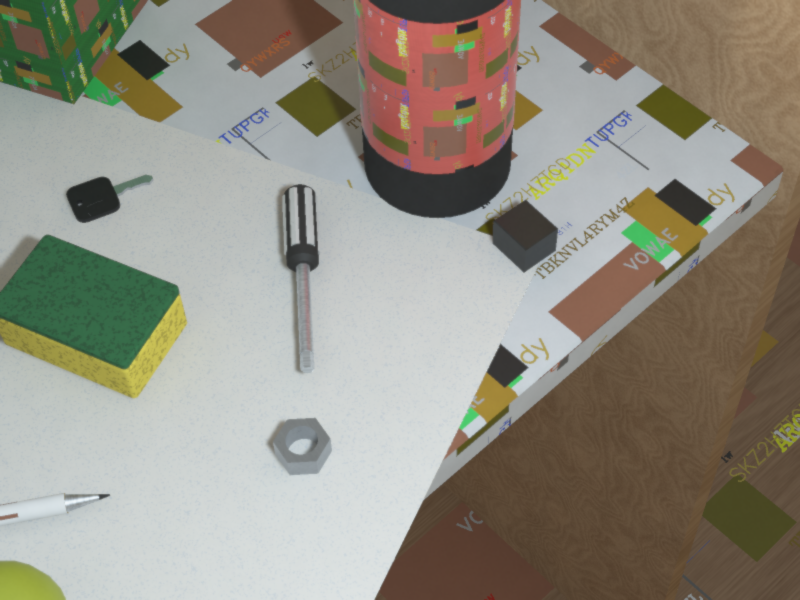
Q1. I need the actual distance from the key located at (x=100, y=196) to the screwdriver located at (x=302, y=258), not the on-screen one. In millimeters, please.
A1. It comes to 136 mm.

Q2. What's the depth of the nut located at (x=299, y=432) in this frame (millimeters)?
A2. Roughly 757 mm from the viewpoint.

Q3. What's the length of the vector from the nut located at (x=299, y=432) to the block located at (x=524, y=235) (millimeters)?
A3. That's roughly 168 mm.

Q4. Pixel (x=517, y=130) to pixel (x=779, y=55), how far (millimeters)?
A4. Straight line: 162 mm.

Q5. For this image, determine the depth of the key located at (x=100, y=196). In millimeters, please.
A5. 856 mm from the camera.

